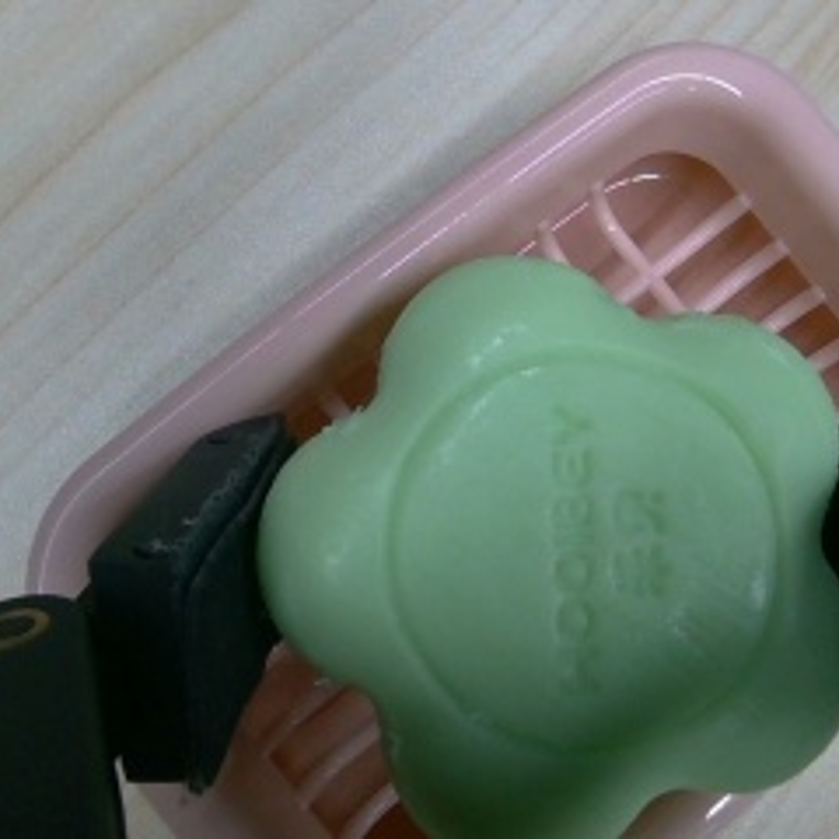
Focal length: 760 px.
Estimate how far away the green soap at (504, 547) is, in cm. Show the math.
Real span ≈ 5.6 cm
Edge pixels: (263, 547), (819, 547)
Span in the image = 819 − 263 = 556 px
Distance from the camera = focal length × real span ÷ span in the image = 760 × 5.6 ÷ 556 = 7.7 cm
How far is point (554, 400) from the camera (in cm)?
7.3
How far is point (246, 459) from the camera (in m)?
0.083
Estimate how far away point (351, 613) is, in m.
0.072
